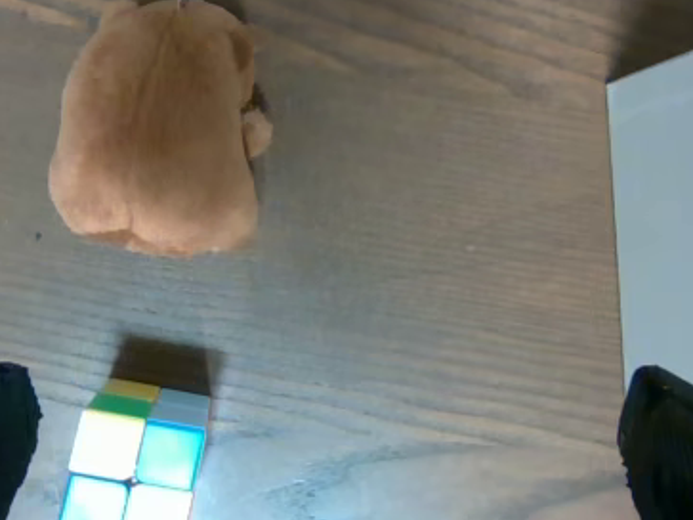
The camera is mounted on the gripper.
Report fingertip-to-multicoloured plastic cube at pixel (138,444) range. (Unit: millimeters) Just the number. 188
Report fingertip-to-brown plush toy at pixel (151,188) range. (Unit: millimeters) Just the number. 149
